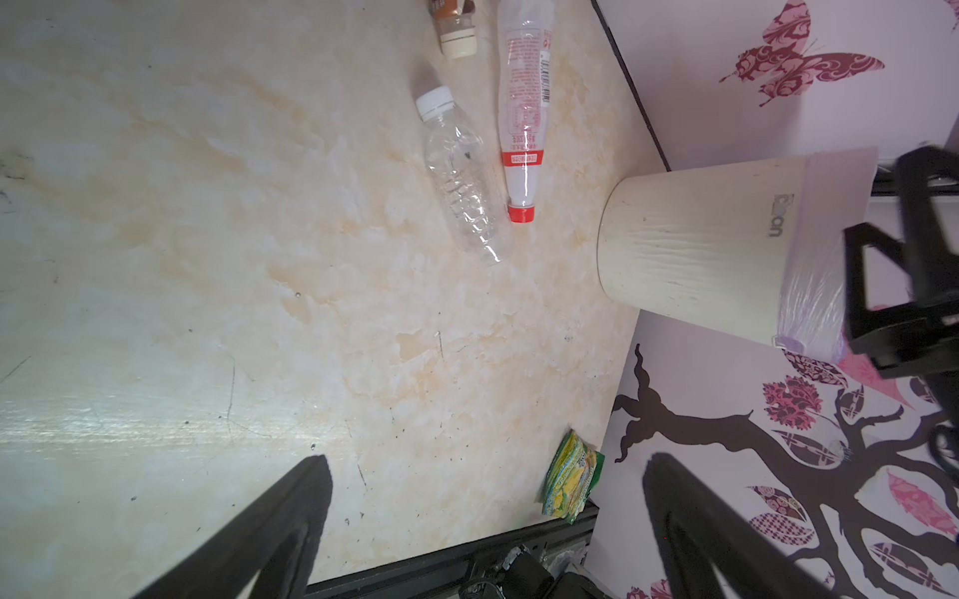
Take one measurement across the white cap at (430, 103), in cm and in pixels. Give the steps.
True size ≈ 3.2 cm
Edges: (418, 110), (451, 94)
Apparent size = sqrt((451 - 418)^2 + (110 - 94)^2) = 37 px
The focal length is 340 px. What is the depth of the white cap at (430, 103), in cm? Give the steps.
Depth = focal length * true size / apparent size = 340 * 3.2 / 37 = 29.4 cm
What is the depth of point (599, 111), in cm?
51.7
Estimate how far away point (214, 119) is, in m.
0.212
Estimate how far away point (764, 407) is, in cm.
62.1
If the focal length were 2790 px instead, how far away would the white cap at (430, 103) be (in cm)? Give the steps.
Depth = focal length * true size / apparent size = 2790 * 3.2 / 37 = 241.3 cm
